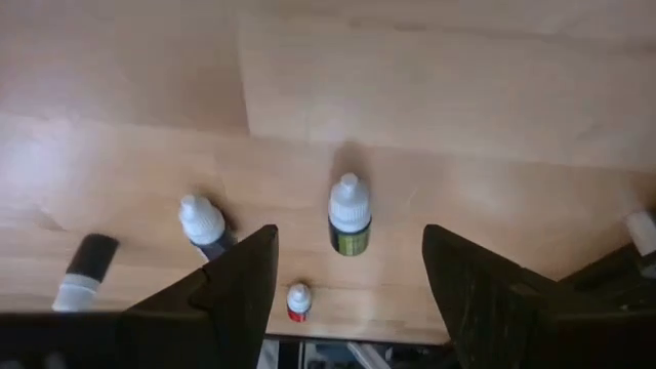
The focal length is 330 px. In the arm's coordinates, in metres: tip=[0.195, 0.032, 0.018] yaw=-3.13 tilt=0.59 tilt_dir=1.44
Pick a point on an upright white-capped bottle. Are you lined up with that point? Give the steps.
Upright white-capped bottle: at (349, 214)
Spot straight below the gripper: (362, 183)
Error right in the picture ≈ -0.004 m
Error up in the picture ≈ -0.011 m
Picture right, in the arm's axes = (cos(yaw), sin(yaw)) = (cos(-3.13), sin(-3.13)) = (-1.000, -0.012)
Picture up, in the arm's axes = (-sin(yaw), cos(yaw)) = (0.012, -1.000)
Move = error right · picture right + error up · picture up = -0.004 · (-1.000, -0.012) + (-0.011) · (0.012, -1.000) = (0.004, 0.011) m
Goal = tip + move = (0.195, 0.032) + (0.004, 0.011) = (0.199, 0.043) m
Length of the move = √(0.004² + 0.011²) = 0.012 m
Lined up (within 0.02 m)? 0.012 < 0.02, so yes
